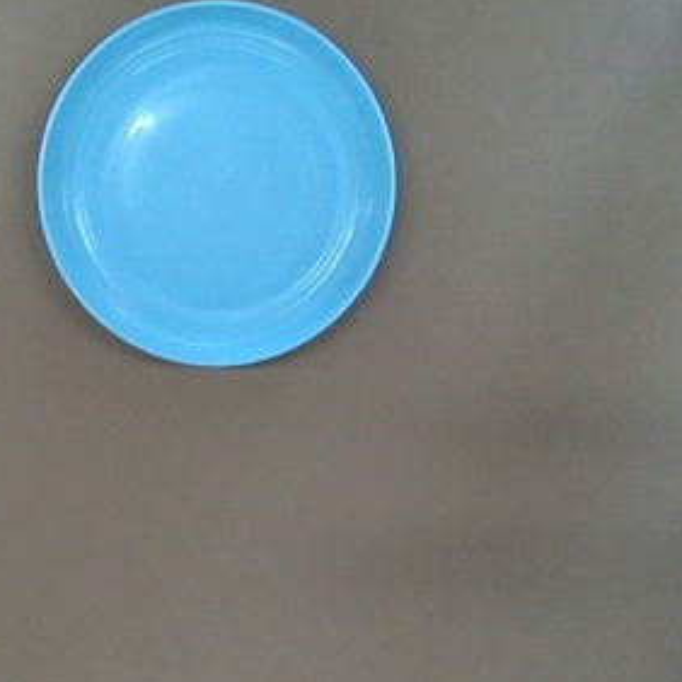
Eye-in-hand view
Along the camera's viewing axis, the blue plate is 53.4 cm out.
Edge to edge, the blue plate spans 20.0 cm.
